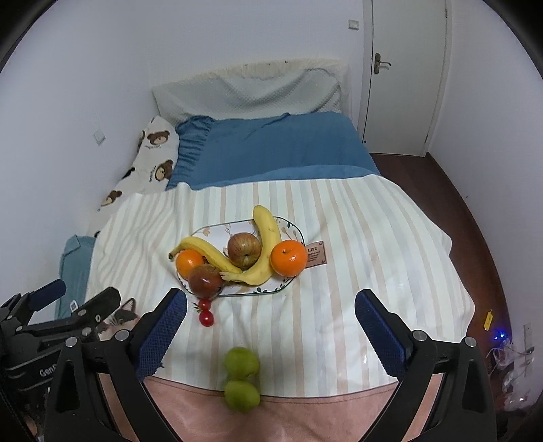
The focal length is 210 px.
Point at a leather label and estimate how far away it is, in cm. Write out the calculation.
Pixel: (317, 252)
Endpoints: (312, 242), (316, 266)
Span in pixels = √((316 - 312)² + (266 - 242)²) = 24 px
Actual span ≈ 4.5 cm
Depth = focal length × actual span / span in pixels = 210 × 4.5 / 24 = 39.4 cm
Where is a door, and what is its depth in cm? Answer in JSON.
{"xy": [403, 75], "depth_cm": 109.0}
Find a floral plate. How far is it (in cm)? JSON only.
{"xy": [214, 231], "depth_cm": 45.1}
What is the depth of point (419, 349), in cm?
5.4
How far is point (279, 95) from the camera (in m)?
1.31
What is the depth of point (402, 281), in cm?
28.7
